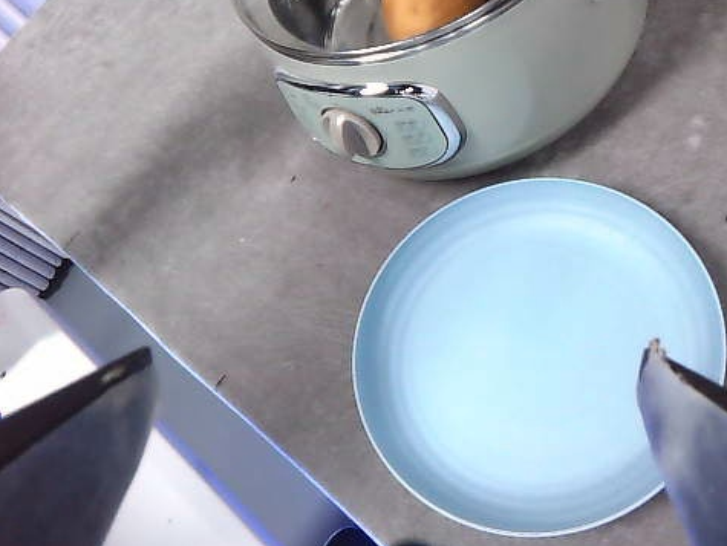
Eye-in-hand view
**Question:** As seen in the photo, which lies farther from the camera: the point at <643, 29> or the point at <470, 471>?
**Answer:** the point at <643, 29>

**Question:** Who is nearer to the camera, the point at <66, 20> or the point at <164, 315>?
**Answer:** the point at <164, 315>

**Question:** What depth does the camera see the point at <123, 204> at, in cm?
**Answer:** ~59.7 centimetres

